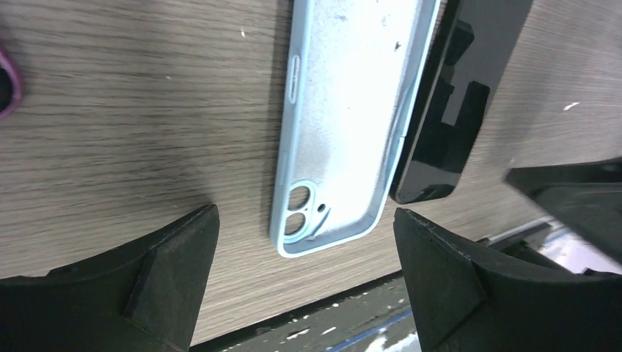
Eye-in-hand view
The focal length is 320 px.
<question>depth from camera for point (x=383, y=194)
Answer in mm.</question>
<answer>199</answer>
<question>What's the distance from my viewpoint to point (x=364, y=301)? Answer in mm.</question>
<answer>273</answer>
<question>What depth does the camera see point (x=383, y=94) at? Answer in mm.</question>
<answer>169</answer>
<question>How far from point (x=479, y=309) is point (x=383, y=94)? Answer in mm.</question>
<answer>121</answer>
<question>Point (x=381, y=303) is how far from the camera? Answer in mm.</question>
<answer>290</answer>
